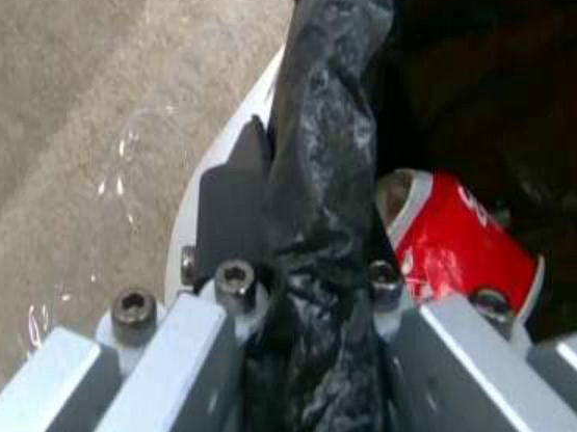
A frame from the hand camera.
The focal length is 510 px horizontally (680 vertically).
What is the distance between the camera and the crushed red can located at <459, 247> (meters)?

0.232m

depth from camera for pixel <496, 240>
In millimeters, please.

236mm

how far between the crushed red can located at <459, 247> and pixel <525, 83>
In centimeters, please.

5.9cm

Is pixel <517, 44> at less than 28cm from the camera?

yes

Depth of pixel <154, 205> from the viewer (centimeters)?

46.9cm

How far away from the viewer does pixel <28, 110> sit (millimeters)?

444mm

